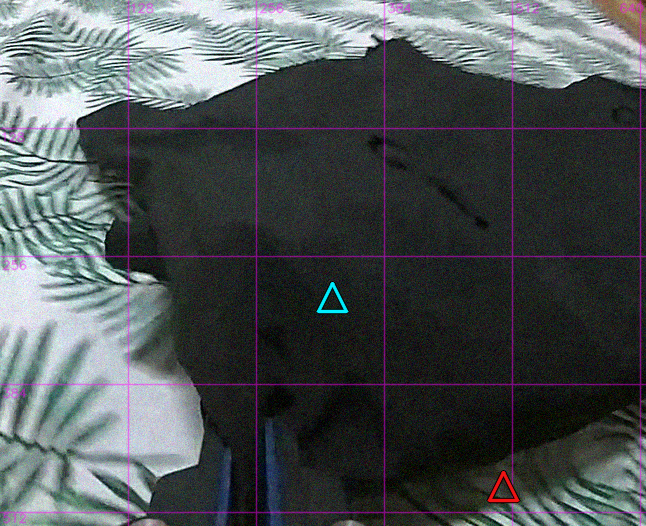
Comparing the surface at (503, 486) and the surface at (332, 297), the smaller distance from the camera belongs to the surface at (332, 297).
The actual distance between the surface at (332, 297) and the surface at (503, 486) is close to 10.2 cm.
